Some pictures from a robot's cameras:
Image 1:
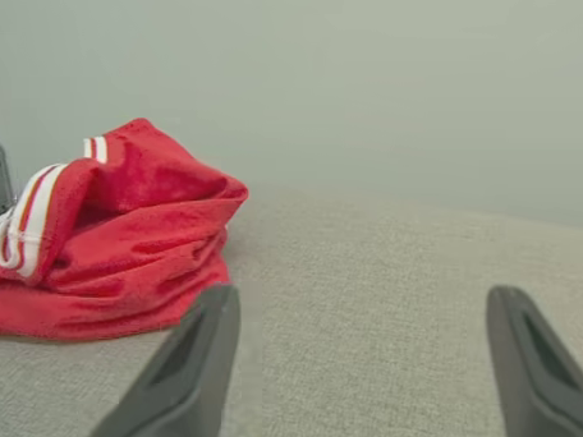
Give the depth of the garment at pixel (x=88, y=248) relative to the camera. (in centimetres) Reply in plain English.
Looks like 34.7 centimeters.
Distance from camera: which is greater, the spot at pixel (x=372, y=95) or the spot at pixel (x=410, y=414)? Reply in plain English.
The spot at pixel (x=372, y=95) sits farther back.
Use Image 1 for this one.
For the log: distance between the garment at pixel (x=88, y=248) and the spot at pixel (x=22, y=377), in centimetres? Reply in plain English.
About 7.5 centimeters apart.
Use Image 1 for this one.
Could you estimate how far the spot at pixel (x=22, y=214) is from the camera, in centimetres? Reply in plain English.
Roughly 34.2 centimeters.
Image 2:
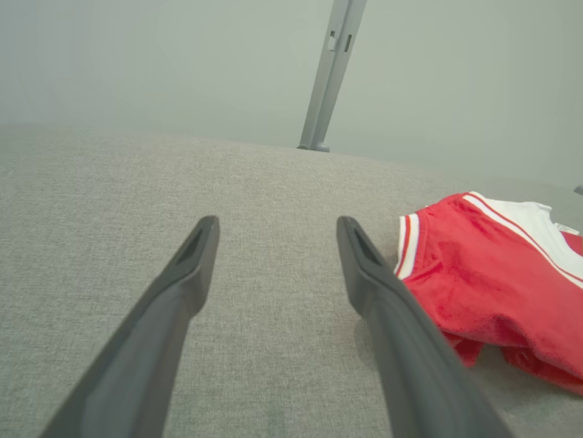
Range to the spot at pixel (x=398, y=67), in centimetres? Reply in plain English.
Its depth is about 70.4 centimeters.
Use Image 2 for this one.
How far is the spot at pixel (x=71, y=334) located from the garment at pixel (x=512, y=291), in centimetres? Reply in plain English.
They're about 26.6 centimeters apart.
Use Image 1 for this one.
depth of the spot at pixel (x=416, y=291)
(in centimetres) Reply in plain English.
The depth is 38.4 centimeters.
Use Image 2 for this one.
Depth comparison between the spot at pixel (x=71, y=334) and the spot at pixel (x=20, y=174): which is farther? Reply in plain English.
The spot at pixel (x=20, y=174) lies farther out.
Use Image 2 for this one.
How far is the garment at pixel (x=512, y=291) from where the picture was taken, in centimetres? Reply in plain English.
18.4 centimeters from the camera.
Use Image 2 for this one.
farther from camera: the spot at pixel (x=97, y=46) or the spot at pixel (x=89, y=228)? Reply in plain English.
I'd go with the spot at pixel (x=97, y=46).
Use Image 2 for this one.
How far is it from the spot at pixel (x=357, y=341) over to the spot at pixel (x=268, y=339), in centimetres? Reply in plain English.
roughly 6.3 centimeters
